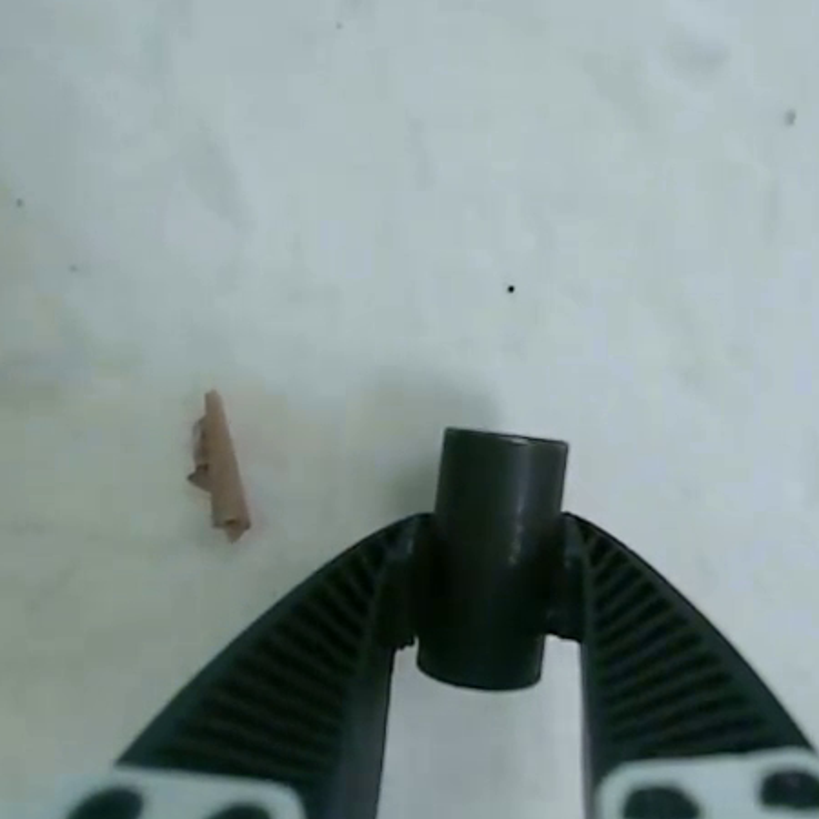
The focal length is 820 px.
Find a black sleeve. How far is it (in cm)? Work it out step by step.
Position in the image: (501, 488)
Endpoints: (477, 689), (510, 436)
Size in the image = √((510 - 477)² + (689 - 436)²) = 255 px
Real size ≈ 3.6 cm
Depth = focal length × real size / size in the image = 820 × 3.6 / 255 = 11.6 cm
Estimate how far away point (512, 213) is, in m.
0.126
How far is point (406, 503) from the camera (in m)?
0.130
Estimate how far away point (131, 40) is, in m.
0.118
